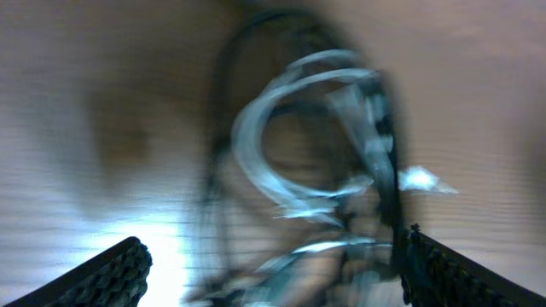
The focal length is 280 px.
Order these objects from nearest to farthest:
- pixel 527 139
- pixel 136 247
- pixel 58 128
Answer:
pixel 136 247 → pixel 58 128 → pixel 527 139

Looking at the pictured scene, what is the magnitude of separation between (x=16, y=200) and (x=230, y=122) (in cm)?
9.7

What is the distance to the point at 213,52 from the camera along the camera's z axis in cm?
13.7

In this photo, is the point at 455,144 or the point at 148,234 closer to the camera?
the point at 148,234

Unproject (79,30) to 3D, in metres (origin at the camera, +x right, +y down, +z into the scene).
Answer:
(-0.082, -0.052, 0.115)

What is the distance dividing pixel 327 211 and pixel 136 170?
0.11 meters

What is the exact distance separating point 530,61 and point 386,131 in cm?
16.6

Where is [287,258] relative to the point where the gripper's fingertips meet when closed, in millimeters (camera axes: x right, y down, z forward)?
(9, 31, 74)

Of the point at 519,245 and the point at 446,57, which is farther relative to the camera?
the point at 519,245

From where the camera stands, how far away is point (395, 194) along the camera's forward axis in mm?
195

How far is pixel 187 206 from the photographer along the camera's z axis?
142mm

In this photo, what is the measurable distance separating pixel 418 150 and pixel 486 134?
7.7cm

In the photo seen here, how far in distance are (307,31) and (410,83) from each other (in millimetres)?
84

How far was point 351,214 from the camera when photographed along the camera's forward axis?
18.3 centimetres

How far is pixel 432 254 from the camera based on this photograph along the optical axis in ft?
0.26

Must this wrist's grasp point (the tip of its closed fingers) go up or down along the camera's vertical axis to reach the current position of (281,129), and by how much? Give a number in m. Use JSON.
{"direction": "up", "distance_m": 0.048}

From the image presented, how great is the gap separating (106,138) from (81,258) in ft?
0.19

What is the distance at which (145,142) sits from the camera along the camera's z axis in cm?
13.1

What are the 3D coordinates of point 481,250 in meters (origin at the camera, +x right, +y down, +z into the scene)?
(0.184, 0.086, 0.244)

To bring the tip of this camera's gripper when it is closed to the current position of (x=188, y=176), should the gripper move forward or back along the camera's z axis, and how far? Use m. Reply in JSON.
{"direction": "forward", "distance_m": 0.045}

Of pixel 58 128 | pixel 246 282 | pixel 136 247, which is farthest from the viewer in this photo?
pixel 246 282

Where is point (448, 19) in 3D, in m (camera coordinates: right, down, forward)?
(0.122, -0.095, 0.193)

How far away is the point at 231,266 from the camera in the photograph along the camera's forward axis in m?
0.16

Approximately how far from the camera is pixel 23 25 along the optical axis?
0.11 m

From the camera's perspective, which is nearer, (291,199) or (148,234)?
(148,234)

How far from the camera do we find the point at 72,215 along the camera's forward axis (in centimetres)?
12.3

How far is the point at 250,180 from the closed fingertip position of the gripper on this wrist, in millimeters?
62
